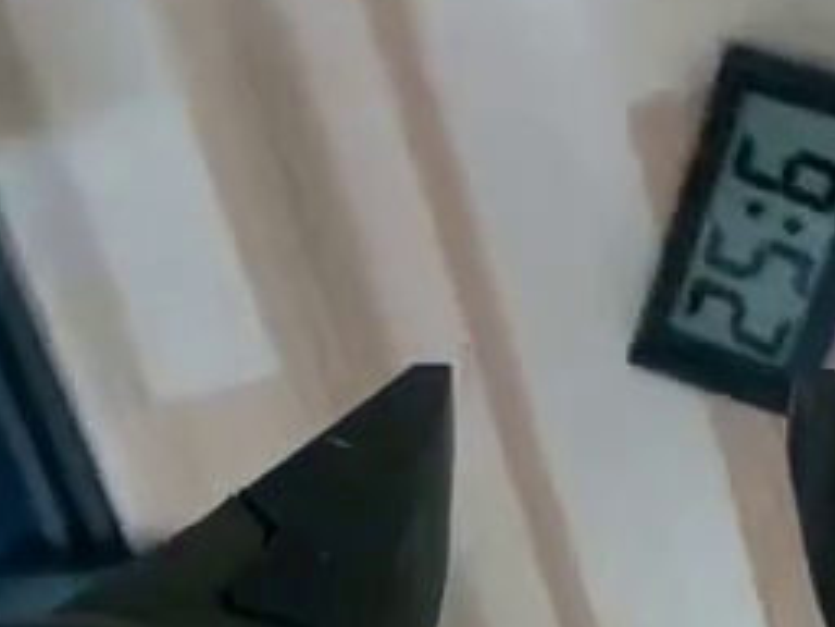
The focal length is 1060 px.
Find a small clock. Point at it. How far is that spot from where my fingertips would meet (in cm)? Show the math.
Where the fingertips would meet: at (627, 412), depth ≈ 10.9 cm
Small clock: at (807, 128), depth ≈ 18.0 cm
Ahead = object depth - fingertip depth = 18.0 - 10.9 = 7.1 cm
Right of the fingertips ≈ 3.7 cm
Down from the fingertips ≈ -3.6 cm
Total distance = sqrt(ahead^2 + right^2 + down^2) = sqrt(7.1^2 + 3.7^2 + (-3.6)^2) = 8.8 cm
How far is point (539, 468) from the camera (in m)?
0.22
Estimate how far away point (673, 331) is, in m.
0.19
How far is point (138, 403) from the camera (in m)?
0.24
